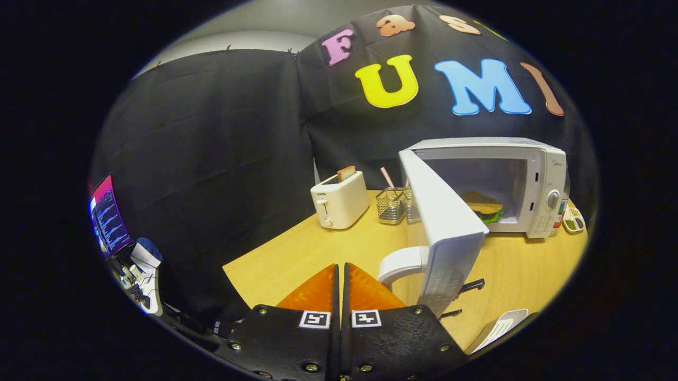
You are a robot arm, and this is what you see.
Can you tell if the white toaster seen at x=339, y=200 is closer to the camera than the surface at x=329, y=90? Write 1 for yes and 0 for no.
1

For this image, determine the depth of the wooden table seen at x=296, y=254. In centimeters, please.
Approximately 45.7 centimeters

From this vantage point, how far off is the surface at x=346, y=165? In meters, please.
Approximately 0.933 meters

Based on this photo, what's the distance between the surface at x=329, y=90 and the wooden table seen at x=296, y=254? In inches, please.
Approximately 37.0 inches

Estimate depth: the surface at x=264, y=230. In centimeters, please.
Approximately 86.3 centimeters

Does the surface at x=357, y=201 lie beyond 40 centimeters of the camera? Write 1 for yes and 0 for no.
1

